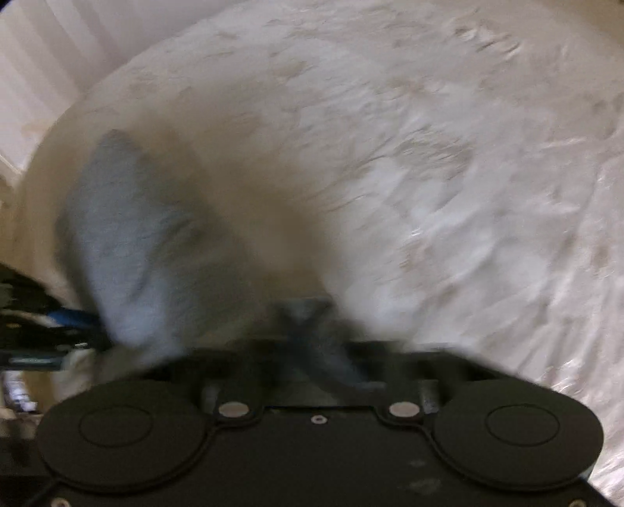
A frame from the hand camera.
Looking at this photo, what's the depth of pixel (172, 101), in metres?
0.275 m.
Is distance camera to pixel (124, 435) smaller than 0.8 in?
No.
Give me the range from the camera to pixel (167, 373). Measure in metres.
0.073 m.
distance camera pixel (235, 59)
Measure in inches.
10.8 in.
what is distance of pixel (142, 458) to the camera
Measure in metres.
0.039 m.
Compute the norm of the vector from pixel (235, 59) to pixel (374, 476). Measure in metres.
0.392 m.
